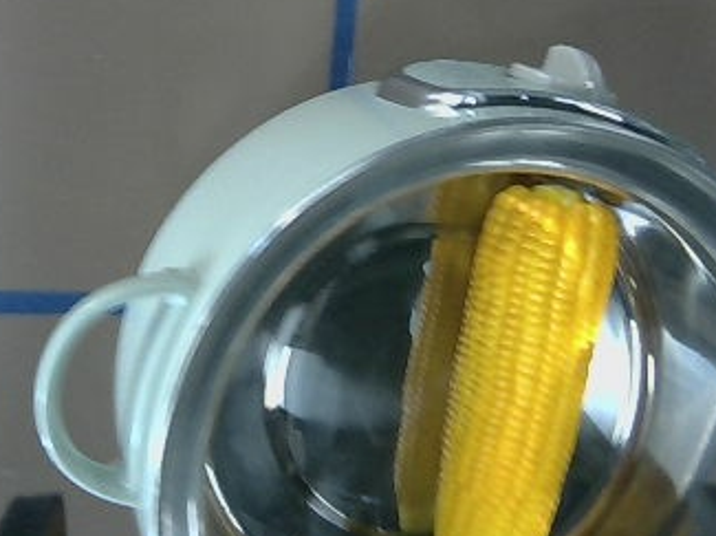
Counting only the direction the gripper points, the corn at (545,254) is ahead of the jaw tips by 7.8 inches.
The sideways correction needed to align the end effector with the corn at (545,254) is 3.0 inches to the right.
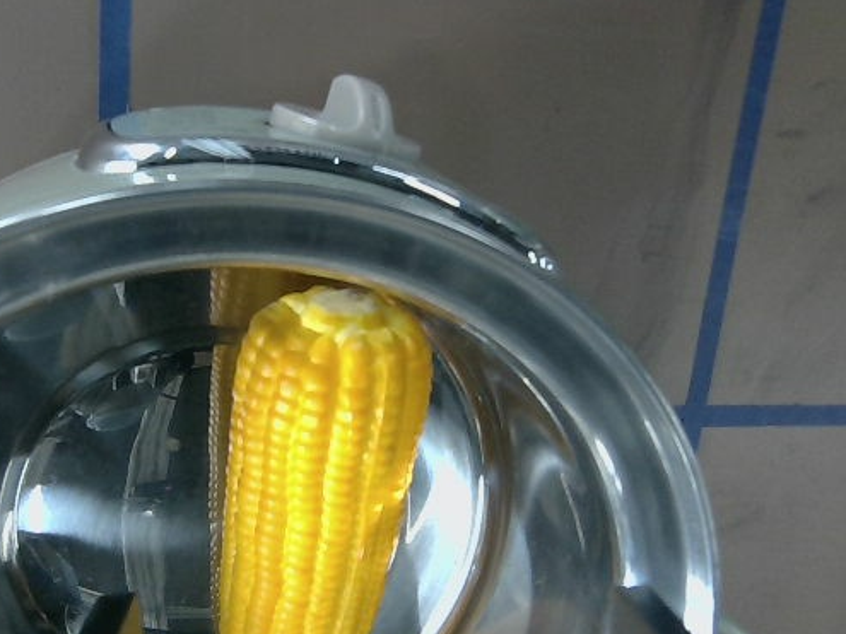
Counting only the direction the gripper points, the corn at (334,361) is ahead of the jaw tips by 1.1 inches.
